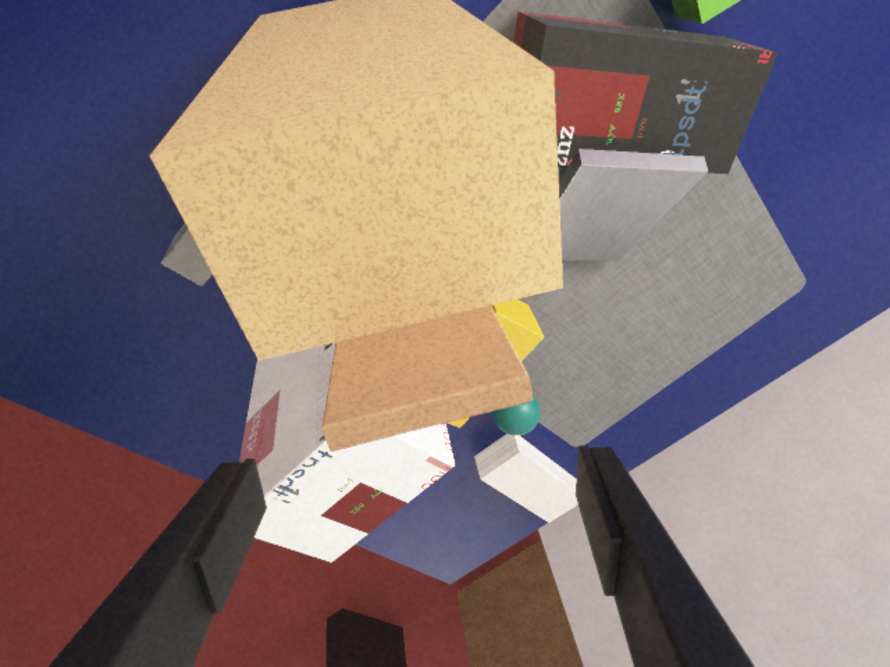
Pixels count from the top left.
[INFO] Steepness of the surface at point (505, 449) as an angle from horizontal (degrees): 90
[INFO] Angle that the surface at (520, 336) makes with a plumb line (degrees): 90
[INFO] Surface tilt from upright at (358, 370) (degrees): 13
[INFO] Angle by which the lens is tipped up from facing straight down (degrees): 38
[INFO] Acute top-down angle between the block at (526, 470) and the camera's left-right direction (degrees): 49
